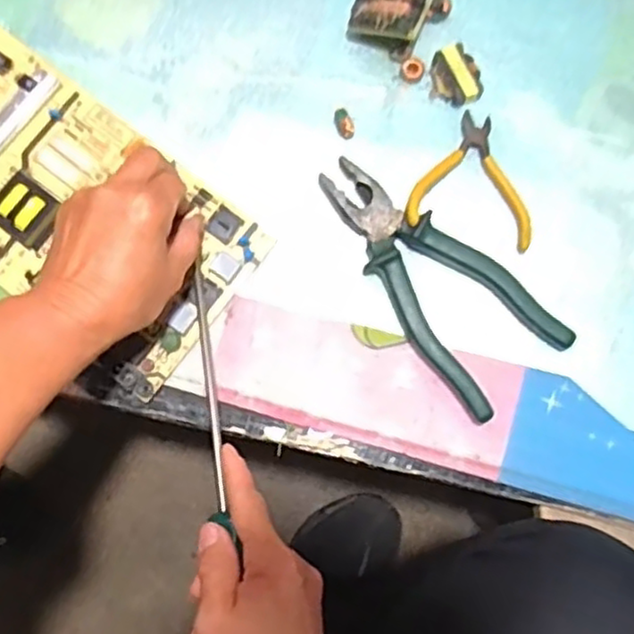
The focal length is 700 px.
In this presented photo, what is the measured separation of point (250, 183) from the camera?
19.77 inches

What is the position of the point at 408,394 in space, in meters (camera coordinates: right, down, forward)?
(0.062, 0.052, 0.477)

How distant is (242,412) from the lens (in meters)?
0.482

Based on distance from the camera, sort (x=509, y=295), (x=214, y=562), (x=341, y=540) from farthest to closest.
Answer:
1. (x=341, y=540)
2. (x=509, y=295)
3. (x=214, y=562)

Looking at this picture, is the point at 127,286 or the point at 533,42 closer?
the point at 127,286

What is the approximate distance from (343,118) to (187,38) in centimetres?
13.3

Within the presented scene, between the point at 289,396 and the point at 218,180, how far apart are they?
0.161 m

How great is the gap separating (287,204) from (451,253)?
12.1cm

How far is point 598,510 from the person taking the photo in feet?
1.541

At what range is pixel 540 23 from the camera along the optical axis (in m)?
0.520

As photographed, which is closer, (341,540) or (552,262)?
(552,262)

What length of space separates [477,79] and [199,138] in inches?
7.97

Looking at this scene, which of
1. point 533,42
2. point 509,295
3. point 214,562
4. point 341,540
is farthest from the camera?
point 341,540

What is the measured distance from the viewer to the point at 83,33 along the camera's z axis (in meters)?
0.513

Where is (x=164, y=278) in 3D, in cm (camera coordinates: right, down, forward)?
(-8.9, -2.3, 41.2)

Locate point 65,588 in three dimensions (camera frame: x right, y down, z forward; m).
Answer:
(-0.259, 0.280, 0.727)

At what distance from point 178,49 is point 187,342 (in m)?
0.217

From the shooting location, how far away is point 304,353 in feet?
1.581

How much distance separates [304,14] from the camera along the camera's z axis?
519 mm

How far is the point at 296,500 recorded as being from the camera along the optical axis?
0.735m

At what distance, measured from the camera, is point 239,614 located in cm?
35.7

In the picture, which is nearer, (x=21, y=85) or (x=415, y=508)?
(x=21, y=85)

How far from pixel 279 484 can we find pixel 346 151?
0.385 m
